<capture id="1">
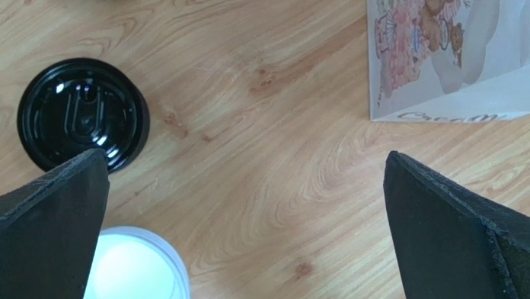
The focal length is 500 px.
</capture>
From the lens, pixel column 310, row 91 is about 17.8 inches away.
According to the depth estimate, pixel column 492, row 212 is 4.0 inches from the camera.
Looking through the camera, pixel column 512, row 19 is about 9.1 inches away.
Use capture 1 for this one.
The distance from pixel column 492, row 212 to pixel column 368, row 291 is 14.4 inches.
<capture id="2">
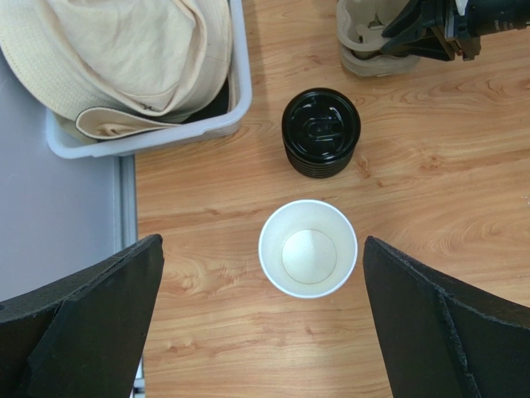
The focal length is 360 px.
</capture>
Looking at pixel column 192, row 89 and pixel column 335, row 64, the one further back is pixel column 335, row 64.
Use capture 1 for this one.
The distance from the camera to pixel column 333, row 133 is 17.8 inches.
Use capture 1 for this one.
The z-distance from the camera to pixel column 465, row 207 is 3.9 inches.
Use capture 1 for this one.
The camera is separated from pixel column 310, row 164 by 17.6 inches.
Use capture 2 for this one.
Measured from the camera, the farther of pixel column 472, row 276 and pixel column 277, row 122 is pixel column 277, row 122.
